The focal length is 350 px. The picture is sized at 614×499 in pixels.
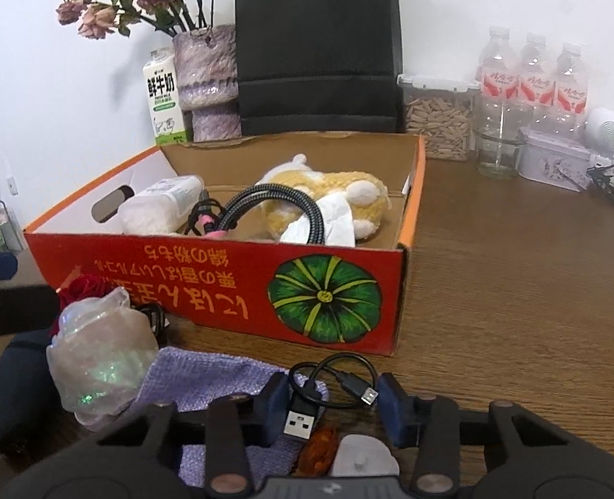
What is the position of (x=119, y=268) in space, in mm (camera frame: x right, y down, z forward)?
(-127, 9, 213)

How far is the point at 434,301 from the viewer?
0.222 meters

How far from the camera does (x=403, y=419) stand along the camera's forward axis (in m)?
0.088

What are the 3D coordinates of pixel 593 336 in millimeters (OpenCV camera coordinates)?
(194, 52, 173)

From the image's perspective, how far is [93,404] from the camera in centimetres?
13.8

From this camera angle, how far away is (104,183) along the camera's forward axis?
342 mm

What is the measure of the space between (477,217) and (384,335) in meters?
0.212

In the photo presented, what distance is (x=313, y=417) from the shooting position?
0.445 feet

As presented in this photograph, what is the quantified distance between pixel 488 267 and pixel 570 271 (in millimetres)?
81

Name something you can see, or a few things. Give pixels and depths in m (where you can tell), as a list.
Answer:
- dark pouch (7, 396)
- purple knitted cloth (220, 373): 0.145 m
- short black USB cable (332, 382)

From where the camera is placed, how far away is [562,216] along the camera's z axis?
322mm

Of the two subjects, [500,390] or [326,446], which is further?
[500,390]

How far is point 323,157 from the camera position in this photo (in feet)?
1.213

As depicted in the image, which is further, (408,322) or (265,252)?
(408,322)

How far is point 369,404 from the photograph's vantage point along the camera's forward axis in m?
0.144

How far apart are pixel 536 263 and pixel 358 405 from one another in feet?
0.683

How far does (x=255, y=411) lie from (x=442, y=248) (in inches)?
9.05

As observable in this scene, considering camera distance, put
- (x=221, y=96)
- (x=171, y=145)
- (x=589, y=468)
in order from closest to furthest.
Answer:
(x=589, y=468) < (x=171, y=145) < (x=221, y=96)
